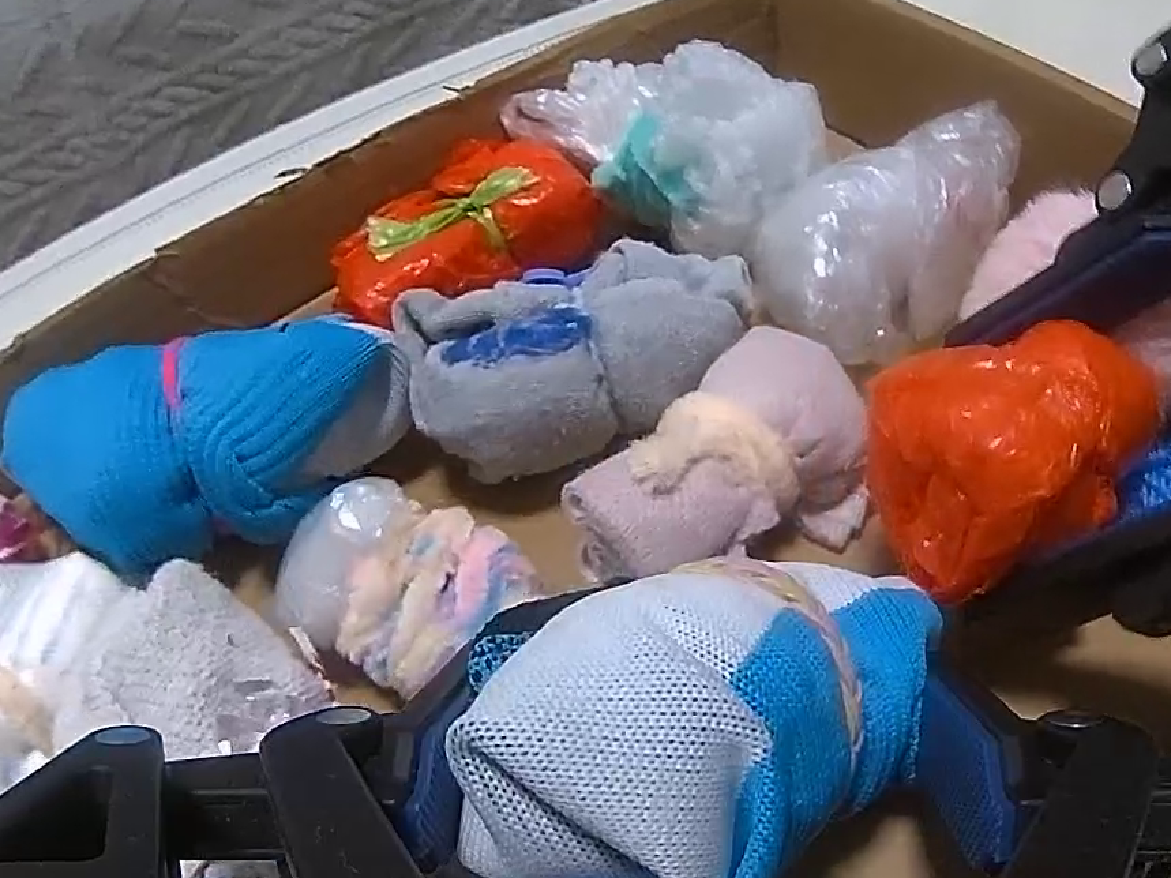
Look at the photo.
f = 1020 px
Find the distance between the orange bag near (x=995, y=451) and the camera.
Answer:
It's 148 millimeters away.
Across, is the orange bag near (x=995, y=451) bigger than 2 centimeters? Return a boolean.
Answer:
True
